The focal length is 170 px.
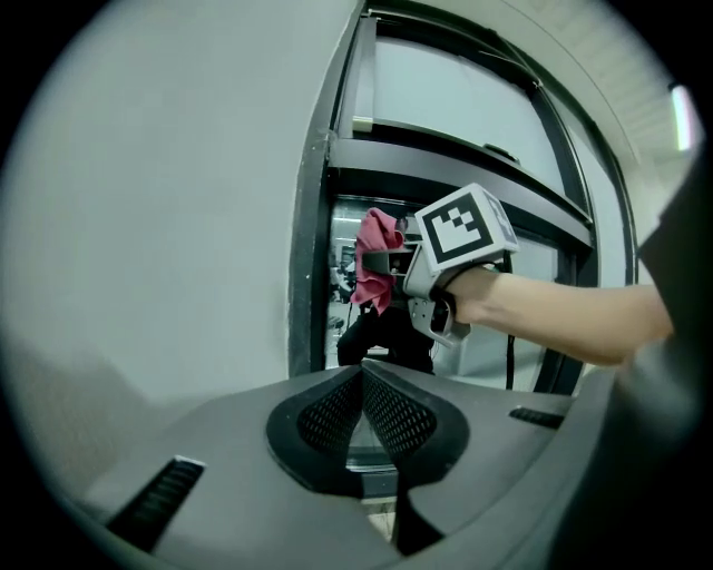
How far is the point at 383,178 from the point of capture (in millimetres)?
250

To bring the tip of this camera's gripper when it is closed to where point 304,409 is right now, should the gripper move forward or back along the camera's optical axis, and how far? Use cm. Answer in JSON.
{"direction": "back", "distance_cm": 5.3}

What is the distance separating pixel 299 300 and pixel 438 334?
0.18 metres

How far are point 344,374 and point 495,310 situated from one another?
159 mm

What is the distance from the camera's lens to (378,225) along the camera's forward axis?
25.7 cm

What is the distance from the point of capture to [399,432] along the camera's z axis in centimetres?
6.8

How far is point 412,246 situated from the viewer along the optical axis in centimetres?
18.4

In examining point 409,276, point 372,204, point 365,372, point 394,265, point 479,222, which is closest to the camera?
point 365,372

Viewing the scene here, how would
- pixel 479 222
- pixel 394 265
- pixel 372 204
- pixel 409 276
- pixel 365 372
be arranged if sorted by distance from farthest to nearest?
pixel 372 204 → pixel 394 265 → pixel 409 276 → pixel 479 222 → pixel 365 372

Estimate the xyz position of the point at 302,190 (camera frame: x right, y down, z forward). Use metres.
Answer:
(-0.075, -0.124, 0.203)

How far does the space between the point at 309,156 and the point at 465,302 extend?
0.28m

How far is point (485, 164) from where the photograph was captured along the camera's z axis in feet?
0.78

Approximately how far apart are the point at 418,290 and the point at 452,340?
76 millimetres

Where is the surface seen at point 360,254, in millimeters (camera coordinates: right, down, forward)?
(4, -48, 277)

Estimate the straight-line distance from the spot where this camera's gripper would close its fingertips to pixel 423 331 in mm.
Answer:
112

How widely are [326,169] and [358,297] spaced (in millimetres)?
214

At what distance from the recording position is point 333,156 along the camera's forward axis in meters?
0.23

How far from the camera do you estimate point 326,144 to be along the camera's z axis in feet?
0.68

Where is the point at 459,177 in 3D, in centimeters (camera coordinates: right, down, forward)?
(17.7, -18.4, 23.7)

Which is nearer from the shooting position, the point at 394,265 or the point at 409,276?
the point at 409,276

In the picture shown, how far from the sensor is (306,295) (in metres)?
0.21

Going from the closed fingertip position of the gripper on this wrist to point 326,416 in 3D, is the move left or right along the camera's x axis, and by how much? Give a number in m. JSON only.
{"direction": "left", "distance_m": 0.023}

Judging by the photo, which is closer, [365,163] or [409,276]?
[409,276]

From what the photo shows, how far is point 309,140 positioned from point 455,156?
0.829ft

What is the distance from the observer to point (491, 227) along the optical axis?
11.4 centimetres

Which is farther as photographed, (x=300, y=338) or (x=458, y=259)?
(x=300, y=338)

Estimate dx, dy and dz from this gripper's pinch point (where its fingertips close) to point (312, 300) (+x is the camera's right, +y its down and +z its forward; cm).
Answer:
(-6.8, -3.1, 10.6)
